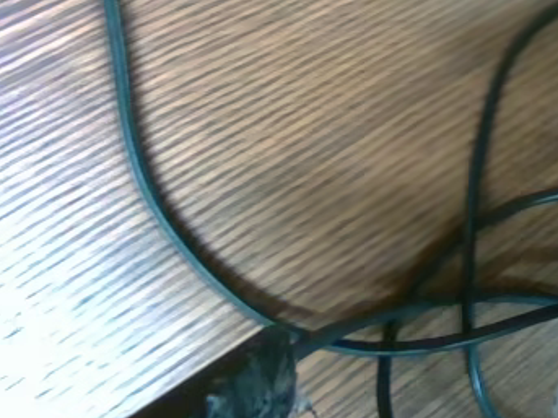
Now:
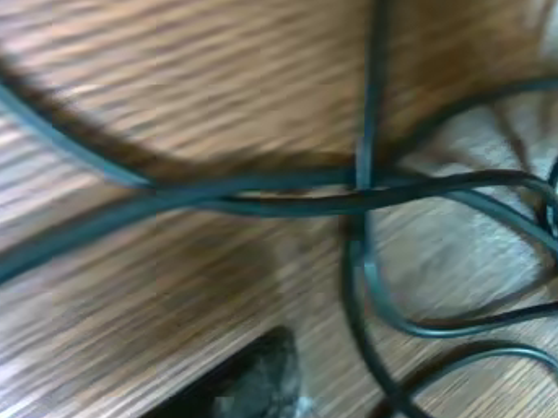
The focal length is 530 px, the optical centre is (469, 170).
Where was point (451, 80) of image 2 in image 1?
[554, 230]
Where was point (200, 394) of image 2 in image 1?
on the gripper
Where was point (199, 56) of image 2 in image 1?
[365, 252]
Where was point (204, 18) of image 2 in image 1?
[366, 226]
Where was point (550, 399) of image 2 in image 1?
out of view
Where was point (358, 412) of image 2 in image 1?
out of view
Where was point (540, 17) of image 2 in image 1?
out of view
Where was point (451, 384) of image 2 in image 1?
out of view
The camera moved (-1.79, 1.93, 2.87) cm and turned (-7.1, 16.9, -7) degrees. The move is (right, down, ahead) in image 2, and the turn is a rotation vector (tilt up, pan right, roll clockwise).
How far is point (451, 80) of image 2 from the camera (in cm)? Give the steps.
Match in image 1: (554, 230)
Lens distortion: small
Without the rotation = (554, 230) rotated by (7.1, -16.9, 7) degrees = (393, 164)
Parallax in y = 164 - 80 = 84 px
Pixels from centre = 164 - 170 = -6 px
Depth = (focal length * move down - pixels from centre * move ahead) / parallax = (530 * 1.93 - (-6) * 2.87) / 84 = (1022.9 - (-17.22)) / 84 = 1040.12 / 84 = 12.4 cm
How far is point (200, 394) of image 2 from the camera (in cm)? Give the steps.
Match in image 1: it moves with the camera, so can't triangulate
Depth: about 6.6 cm
